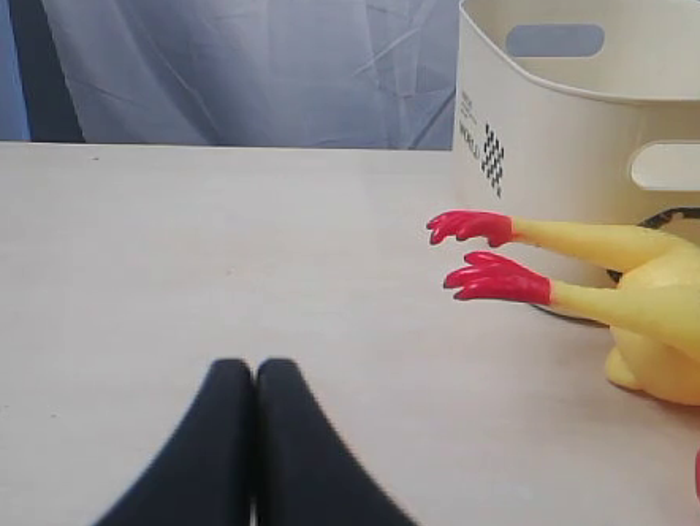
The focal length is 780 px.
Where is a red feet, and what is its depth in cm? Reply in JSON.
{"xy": [491, 276], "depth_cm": 35.4}
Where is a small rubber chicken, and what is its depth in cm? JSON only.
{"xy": [678, 312], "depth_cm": 35.3}
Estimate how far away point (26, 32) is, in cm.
99.5
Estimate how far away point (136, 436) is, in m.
0.385
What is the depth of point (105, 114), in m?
0.981
